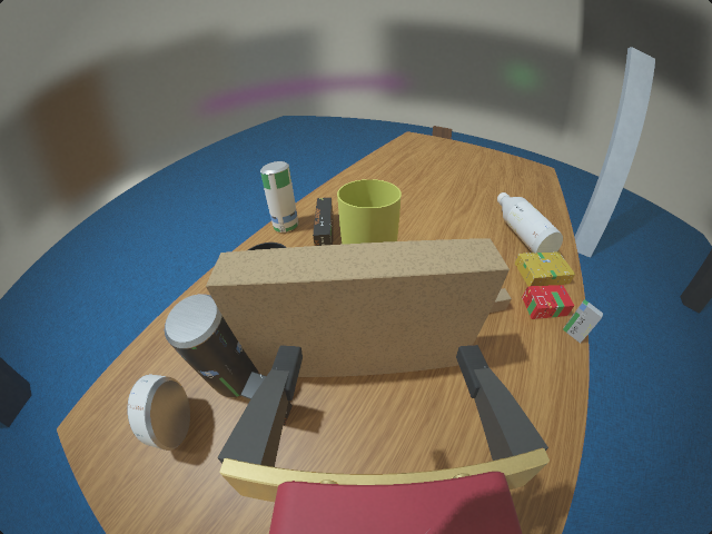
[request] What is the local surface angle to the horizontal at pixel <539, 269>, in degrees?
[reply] 0
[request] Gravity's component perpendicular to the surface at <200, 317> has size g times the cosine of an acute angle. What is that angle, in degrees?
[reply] 0
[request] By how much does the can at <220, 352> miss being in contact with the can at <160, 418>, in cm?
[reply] 2.9
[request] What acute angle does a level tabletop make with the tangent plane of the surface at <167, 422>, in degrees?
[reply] 90
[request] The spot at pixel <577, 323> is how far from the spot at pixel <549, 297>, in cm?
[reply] 6.2
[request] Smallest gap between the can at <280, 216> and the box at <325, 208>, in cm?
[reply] 4.1
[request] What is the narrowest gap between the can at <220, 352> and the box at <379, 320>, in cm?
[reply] 0.5
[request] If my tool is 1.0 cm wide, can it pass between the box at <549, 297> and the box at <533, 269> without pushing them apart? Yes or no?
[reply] yes
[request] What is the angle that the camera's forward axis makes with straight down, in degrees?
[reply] 48
